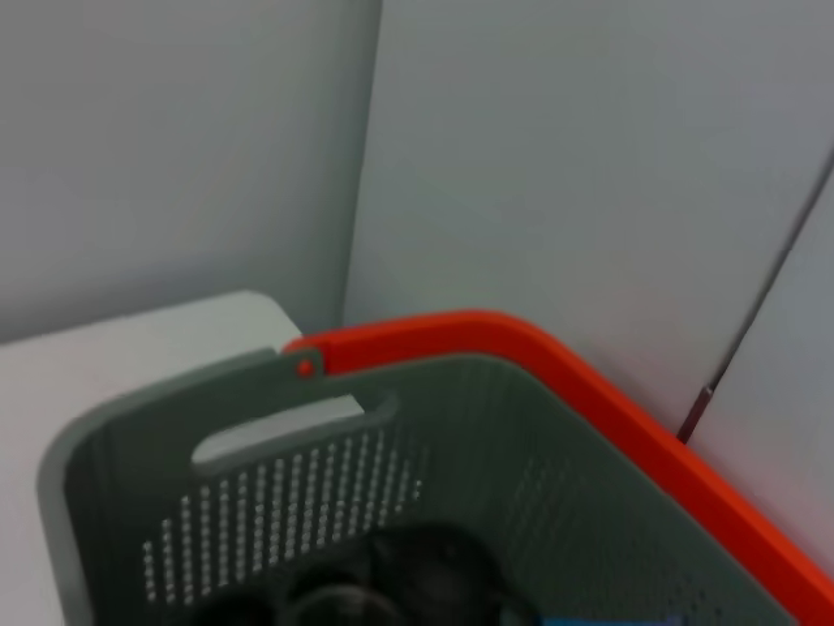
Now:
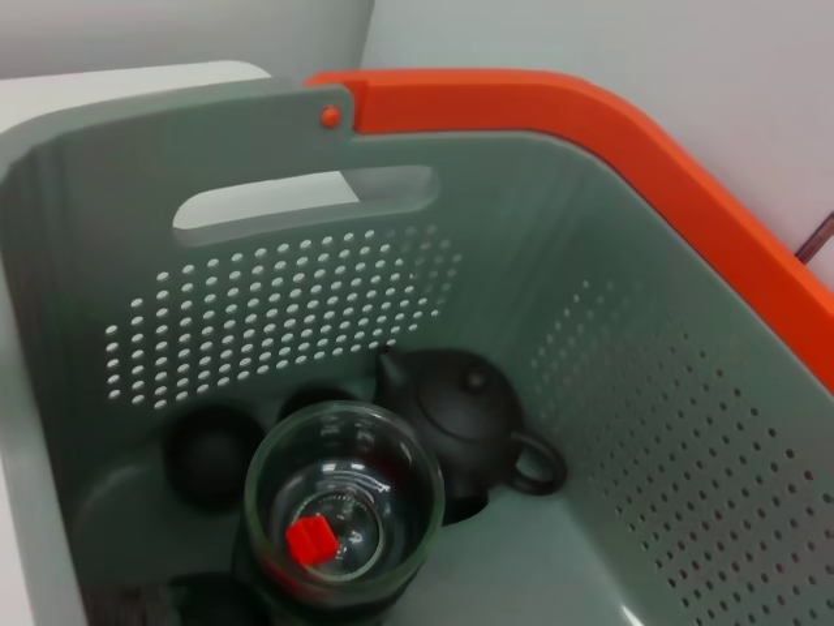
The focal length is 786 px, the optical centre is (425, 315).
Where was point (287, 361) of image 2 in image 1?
[293, 550]
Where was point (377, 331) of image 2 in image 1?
[367, 516]
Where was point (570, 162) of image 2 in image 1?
[500, 369]
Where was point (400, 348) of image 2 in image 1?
[389, 528]
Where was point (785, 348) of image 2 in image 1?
[677, 512]
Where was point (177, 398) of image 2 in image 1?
[203, 593]
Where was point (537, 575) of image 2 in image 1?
out of view
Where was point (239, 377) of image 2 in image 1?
[253, 569]
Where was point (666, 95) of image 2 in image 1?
[570, 309]
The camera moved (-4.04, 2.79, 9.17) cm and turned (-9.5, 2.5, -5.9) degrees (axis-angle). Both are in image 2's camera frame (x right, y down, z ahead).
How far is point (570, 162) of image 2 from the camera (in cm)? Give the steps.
Same point in image 1: (500, 369)
Lens distortion: small
Corrected for the turn = (500, 369) rotated by (9.5, -2.5, 5.9) degrees = (466, 244)
Parallax in x = 466 - 570 = -104 px
Pixels from centre = 466 - 425 = 41 px
Depth = (focal length × move right - pixels from centre × move ahead) / parallax = (786 × (-4.04) - 41 × 9.17) / (-104) = (-3175.44 - 375.97) / (-104) = -3551.41 / (-104) = 34.1 cm
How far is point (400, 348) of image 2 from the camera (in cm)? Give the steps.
Same point in image 1: (389, 528)
Lens distortion: small
Corrected for the turn = (389, 528) rotated by (9.5, -2.5, 5.9) degrees = (342, 387)
Parallax in x = 342 - 400 = -58 px
Pixels from centre = 342 - 425 = -83 px
Depth = (focal length × move right - pixels from centre × move ahead) / parallax = (786 × (-4.04) - (-83) × 9.17) / (-58) = (-3175.44 - (-761.11)) / (-58) = -2414.33 / (-58) = 41.6 cm
